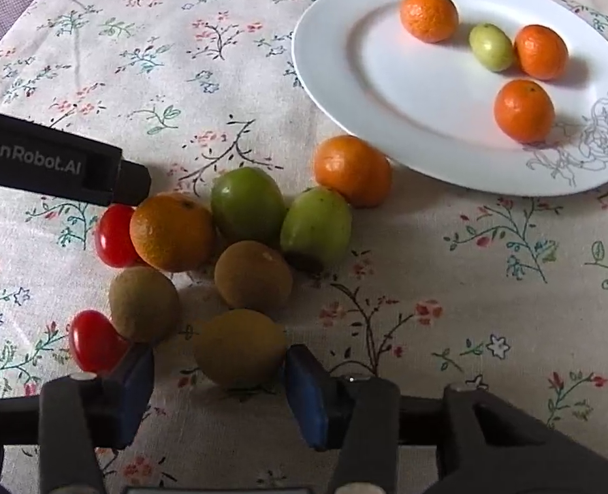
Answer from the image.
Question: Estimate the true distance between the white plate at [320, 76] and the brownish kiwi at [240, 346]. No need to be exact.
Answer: Approx. 15 cm

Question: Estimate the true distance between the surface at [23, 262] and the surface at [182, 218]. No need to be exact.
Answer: Approx. 9 cm

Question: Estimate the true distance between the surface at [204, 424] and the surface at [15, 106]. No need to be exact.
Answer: Approx. 26 cm

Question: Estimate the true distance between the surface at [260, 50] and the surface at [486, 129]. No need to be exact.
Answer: Approx. 14 cm

